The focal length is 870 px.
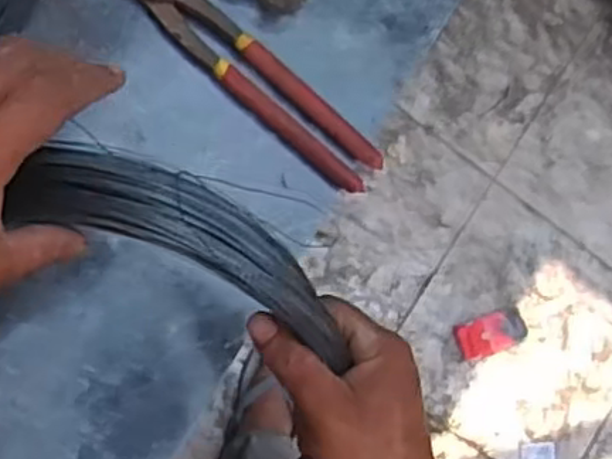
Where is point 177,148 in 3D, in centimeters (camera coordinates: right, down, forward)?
(-8.7, -5.5, 59.2)

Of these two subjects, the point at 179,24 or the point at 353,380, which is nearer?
the point at 353,380

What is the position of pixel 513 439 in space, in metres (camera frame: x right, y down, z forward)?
(0.344, 0.351, 1.442)

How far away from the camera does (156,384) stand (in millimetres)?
572

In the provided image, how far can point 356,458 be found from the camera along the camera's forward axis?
41.0 centimetres

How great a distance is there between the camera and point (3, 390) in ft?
1.782

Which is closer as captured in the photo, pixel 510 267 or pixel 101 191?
pixel 101 191

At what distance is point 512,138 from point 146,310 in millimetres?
1032

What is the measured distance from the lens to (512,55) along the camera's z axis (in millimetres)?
1499

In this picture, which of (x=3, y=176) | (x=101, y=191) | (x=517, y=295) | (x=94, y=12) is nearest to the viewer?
(x=3, y=176)

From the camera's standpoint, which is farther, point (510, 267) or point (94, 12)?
point (510, 267)

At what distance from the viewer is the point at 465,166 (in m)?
1.460

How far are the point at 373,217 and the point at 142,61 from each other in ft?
2.814

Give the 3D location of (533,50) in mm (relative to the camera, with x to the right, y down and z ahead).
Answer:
(378, -297, 1503)

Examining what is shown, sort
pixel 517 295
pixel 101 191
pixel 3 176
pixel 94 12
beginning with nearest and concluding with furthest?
pixel 3 176 → pixel 101 191 → pixel 94 12 → pixel 517 295

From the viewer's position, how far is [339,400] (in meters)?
0.412

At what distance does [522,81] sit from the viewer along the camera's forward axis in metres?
1.493

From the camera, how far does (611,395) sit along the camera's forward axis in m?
1.491

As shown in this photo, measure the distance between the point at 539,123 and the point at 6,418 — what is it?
1.148 metres

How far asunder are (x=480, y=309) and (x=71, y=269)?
99.8cm

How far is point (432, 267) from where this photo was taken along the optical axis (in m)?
1.440

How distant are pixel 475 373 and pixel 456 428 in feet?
0.313

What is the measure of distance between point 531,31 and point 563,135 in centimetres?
18.1
